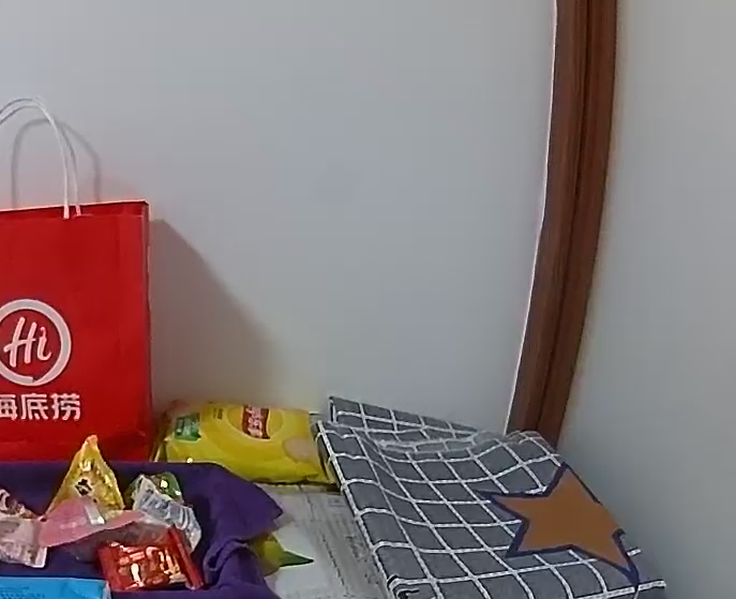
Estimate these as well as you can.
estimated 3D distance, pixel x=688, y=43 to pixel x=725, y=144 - 0.115 metres
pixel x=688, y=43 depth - 0.563 metres
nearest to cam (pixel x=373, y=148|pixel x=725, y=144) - Pixel x=725, y=144
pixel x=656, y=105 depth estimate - 0.623 metres
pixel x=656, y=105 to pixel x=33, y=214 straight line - 0.636 metres
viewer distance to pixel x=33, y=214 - 0.602 metres
